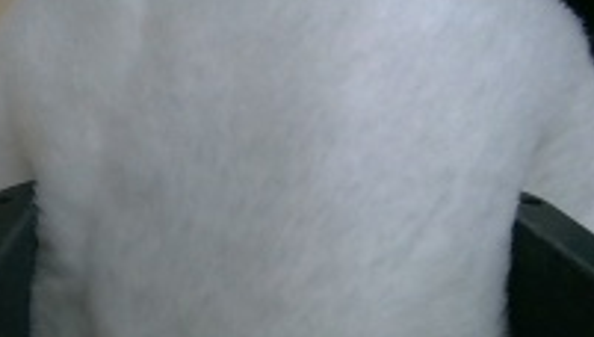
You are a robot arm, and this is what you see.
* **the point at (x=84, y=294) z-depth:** 2.8in
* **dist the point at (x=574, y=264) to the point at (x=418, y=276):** 0.6in
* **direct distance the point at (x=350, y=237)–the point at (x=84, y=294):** 1.2in
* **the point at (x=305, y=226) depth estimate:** 2.6in
